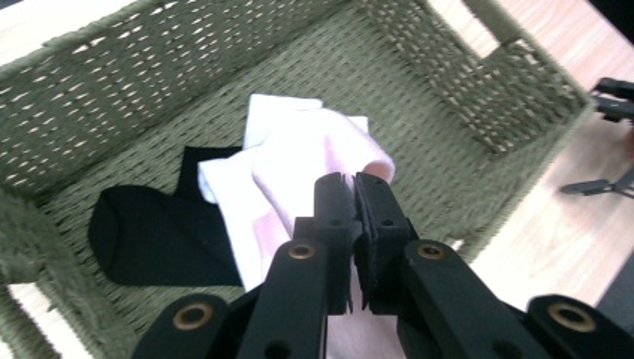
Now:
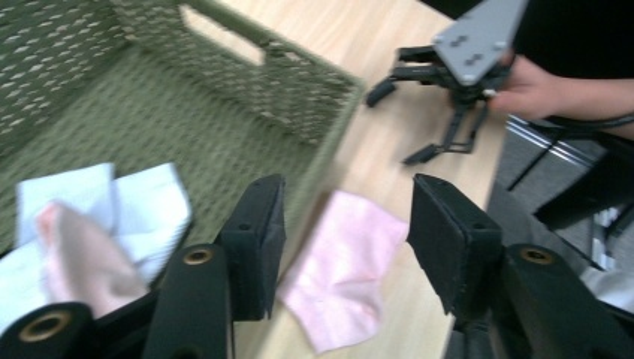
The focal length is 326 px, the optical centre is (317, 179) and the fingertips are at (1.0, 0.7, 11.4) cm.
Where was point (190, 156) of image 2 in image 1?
[379, 117]
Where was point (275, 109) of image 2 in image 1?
[466, 99]
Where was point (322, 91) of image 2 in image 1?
[538, 99]
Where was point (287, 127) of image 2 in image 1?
[467, 119]
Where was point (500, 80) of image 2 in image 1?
out of view
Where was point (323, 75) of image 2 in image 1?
[557, 86]
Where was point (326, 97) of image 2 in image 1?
[538, 106]
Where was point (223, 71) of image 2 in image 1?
[436, 50]
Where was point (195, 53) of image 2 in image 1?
[414, 25]
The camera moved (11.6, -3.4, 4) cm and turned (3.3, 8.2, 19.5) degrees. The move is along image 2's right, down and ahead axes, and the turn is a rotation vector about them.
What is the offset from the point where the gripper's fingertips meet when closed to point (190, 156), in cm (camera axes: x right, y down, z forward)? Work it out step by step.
Match in image 1: (379, 117)
Lens distortion: small
With the camera's turn undone = (379, 117) rotated by (-3.3, -8.2, -19.5) degrees = (312, 128)
Shift in x = 312 - 190 = 122 px
Pixels from centre = 312 - 317 = -5 px
Depth = (focal length · move right - pixels from centre · move ahead) / shift = (326 · 11.6 - (-5) · 4) / 122 = (3781.6 - (-20)) / 122 = 3801.6 / 122 = 31.2 cm
Right of the camera = (x - centre x) · depth / focal length = (190 - 317) · 31.2 / 326 = -12.2 cm
Down from the camera = (y - centre y) · depth / focal length = (156 - 179) · 31.2 / 326 = -2.2 cm
From the fingertips = (right, down, depth) - fingertips = (-12.2, -2.2, 31.2) - (1.0, 0.7, 11.4) = (-13.2, -2.9, 19.8) cm
Is that point where the fingertips would close? no
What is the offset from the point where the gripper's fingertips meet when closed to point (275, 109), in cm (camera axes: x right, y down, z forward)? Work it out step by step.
Match in image 1: (466, 99)
Lens distortion: small
With the camera's turn undone = (466, 99) rotated by (-3.3, -8.2, -19.5) degrees = (382, 87)
Shift in x = 382 - 275 = 107 px
Pixels from centre = 382 - 317 = 65 px
Depth = (focal length · move right - pixels from centre · move ahead) / shift = (326 · 11.6 - 65 · 4) / 107 = (3781.6 - 260) / 107 = 3521.6 / 107 = 32.9 cm
Right of the camera = (x - centre x) · depth / focal length = (275 - 317) · 32.9 / 326 = -4.2 cm
Down from the camera = (y - centre y) · depth / focal length = (109 - 179) · 32.9 / 326 = -7.1 cm
From the fingertips = (right, down, depth) - fingertips = (-4.2, -7.1, 32.9) - (1.0, 0.7, 11.4) = (-5.2, -7.8, 21.5) cm
Is that point where the fingertips would close? no
